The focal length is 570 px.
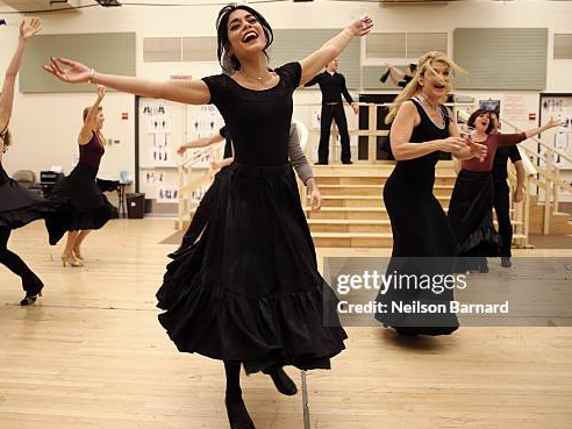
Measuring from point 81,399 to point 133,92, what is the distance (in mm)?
1332

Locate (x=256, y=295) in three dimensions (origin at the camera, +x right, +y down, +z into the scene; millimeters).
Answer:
(-105, 287, 2006)

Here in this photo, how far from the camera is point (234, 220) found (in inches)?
80.9

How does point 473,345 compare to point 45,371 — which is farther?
point 473,345

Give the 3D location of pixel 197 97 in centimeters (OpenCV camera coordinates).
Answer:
(-31, -41, 200)

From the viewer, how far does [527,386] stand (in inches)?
103

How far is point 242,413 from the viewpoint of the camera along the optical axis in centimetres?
211

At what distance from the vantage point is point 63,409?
227cm

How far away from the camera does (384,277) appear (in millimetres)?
3360

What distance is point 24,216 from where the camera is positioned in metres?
3.66

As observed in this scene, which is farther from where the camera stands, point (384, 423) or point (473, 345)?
point (473, 345)

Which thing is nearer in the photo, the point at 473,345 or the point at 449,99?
the point at 473,345

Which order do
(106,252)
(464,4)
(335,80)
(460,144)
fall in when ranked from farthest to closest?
(464,4) > (335,80) > (106,252) > (460,144)

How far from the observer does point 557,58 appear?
418 inches

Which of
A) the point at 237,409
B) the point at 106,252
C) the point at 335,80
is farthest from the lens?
the point at 335,80

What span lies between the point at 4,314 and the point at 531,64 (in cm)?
994

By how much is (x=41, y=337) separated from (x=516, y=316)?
120 inches

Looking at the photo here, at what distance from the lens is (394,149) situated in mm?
2984

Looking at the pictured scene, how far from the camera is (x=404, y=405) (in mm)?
2376

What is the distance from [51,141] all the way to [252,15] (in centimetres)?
1004

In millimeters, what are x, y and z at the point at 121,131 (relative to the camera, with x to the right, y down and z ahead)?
(-3233, -1623, 11050)

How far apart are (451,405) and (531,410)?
31 centimetres

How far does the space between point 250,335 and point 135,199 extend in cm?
923
